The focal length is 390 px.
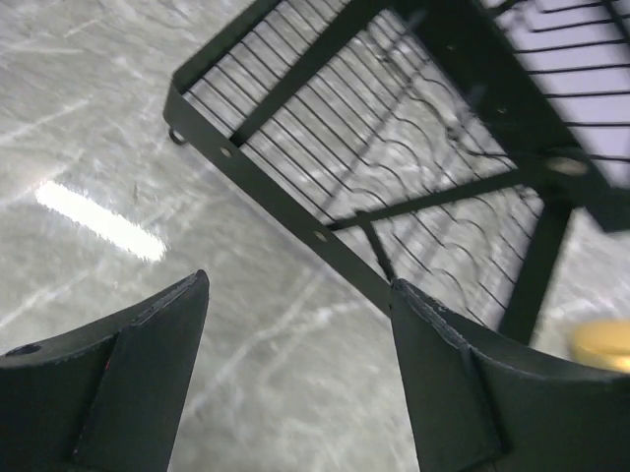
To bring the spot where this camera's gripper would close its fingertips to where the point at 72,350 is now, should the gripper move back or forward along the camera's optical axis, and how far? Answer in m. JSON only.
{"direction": "back", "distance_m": 0.074}

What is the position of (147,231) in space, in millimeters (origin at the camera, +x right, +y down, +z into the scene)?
(-129, -5, 299)

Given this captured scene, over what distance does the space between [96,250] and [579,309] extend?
0.629 m

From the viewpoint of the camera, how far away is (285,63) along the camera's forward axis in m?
0.367

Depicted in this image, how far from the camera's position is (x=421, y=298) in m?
0.118

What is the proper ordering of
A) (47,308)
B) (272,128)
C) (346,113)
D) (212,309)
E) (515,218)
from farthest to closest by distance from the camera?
(515,218)
(346,113)
(272,128)
(212,309)
(47,308)

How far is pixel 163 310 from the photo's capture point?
0.353 ft

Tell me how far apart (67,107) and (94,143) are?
3.1cm

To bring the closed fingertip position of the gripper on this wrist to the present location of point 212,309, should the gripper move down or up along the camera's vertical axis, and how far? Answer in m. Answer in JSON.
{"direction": "down", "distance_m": 0.040}

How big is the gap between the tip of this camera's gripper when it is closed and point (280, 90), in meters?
0.107

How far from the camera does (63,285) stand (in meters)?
0.268

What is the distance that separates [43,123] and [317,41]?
0.743ft

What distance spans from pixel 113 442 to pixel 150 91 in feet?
0.975

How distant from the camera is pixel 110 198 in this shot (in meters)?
0.289

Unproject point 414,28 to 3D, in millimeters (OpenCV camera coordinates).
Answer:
(112, -234, 424)

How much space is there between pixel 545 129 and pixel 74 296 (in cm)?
49.4

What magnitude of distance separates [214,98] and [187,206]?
98mm

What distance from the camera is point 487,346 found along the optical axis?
82mm

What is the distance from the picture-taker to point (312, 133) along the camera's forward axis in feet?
1.231

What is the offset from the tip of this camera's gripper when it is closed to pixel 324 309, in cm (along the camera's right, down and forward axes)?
(1.6, 4.9, 21.4)

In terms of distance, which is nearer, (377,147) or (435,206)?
(435,206)

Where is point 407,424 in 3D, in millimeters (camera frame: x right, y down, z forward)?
(96, 190, 392)

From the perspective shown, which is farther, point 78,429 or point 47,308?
point 47,308

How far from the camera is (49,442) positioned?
6.5 cm

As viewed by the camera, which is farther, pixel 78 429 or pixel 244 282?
pixel 244 282

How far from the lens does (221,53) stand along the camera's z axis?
296 mm

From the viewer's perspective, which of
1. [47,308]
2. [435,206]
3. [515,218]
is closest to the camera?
[435,206]
